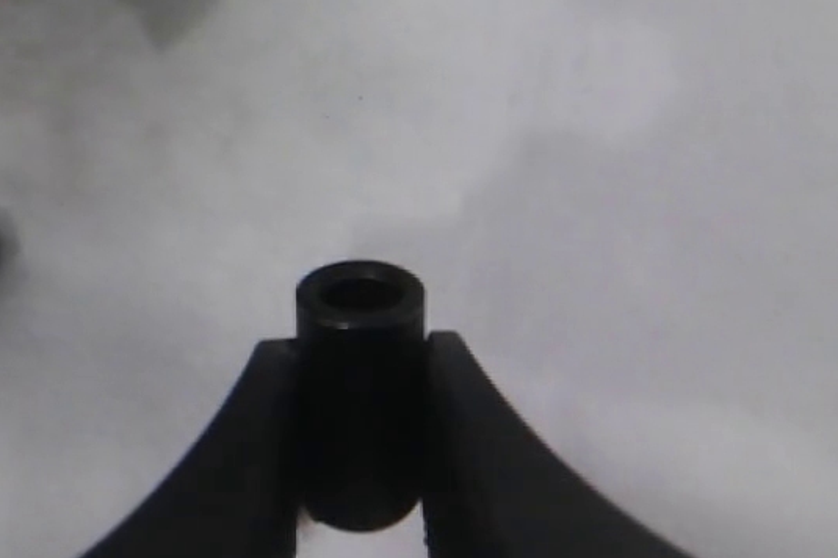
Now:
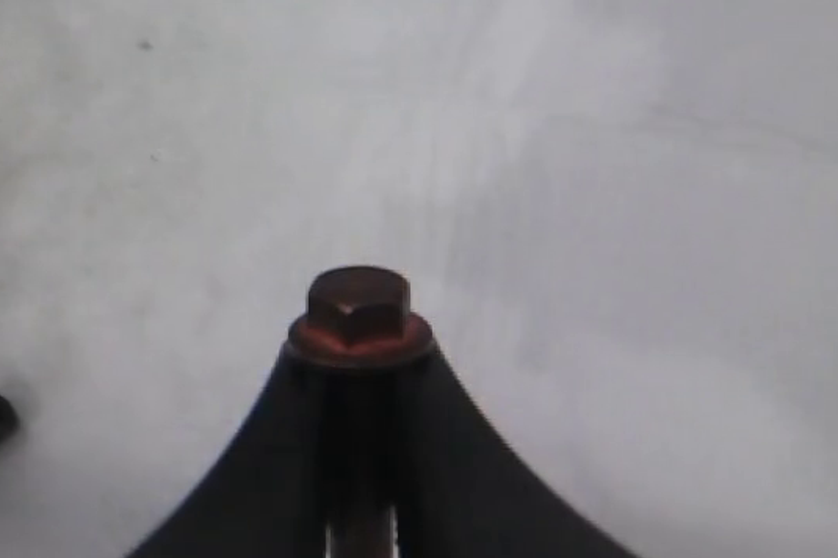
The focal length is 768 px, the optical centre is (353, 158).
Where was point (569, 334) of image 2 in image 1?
[605, 106]
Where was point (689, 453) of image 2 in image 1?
[741, 237]
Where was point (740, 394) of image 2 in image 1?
[800, 172]
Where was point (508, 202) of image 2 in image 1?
out of view
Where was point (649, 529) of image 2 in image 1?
[692, 318]
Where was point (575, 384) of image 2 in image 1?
[611, 161]
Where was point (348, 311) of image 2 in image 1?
moved
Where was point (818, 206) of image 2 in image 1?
out of view
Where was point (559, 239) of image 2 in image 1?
[597, 0]
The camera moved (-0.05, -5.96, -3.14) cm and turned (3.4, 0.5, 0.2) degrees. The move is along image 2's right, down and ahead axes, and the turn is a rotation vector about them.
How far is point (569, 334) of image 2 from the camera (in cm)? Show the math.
Same point in image 1: (605, 106)
Lens distortion: small
Corrected for the turn = (605, 106) rotated by (-3.4, -0.5, -0.2) degrees = (597, 151)
Parallax in y = 151 - 334 = -183 px
Pixels from centre = 151 - 158 = -7 px
Depth = (focal length * move down - pixels from centre * move ahead) / parallax = (768 * (-5.96) - (-7) * (-3.14)) / (-183) = (-4577.28 - 21.98) / (-183) = -4599.26 / (-183) = 25.1 cm
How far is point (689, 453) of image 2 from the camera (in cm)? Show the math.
Same point in image 1: (741, 237)
Lens distortion: small
Corrected for the turn = (741, 237) rotated by (-3.4, -0.5, -0.2) degrees = (736, 282)
Parallax in y = 282 - 453 = -171 px
Pixels from centre = 282 - 158 = 124 px
Depth = (focal length * move down - pixels from centre * move ahead) / parallax = (768 * (-5.96) - 124 * (-3.14)) / (-171) = (-4577.28 - (-389.36)) / (-171) = -4187.92 / (-171) = 24.5 cm
